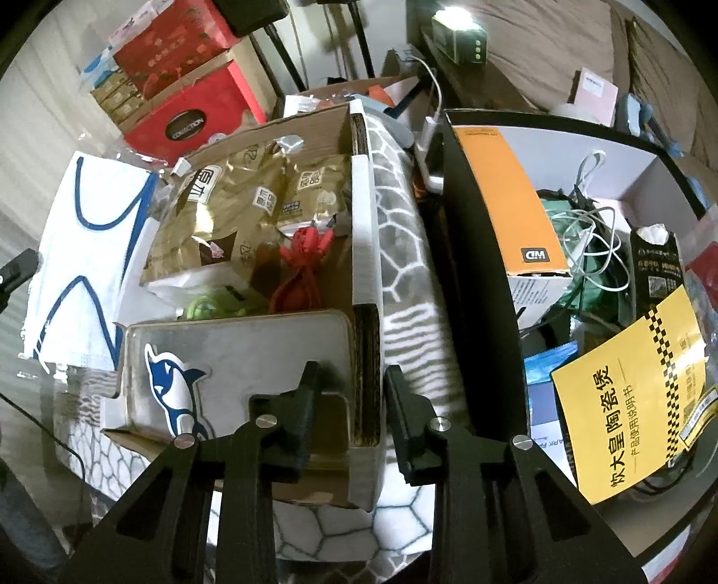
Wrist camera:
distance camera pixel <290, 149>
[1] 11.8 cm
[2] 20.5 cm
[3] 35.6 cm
[2] 20.5 cm

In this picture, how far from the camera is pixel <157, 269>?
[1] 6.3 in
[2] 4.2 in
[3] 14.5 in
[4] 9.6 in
[1] 6.3 in

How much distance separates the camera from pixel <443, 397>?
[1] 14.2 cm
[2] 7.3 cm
[1] 14.2 cm

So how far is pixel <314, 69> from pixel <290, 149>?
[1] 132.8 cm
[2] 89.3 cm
[2] 89.3 cm

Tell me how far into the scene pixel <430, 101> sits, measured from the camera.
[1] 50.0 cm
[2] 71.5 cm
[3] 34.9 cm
[1] 50.0 cm

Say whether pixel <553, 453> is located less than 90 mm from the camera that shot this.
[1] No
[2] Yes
[1] No

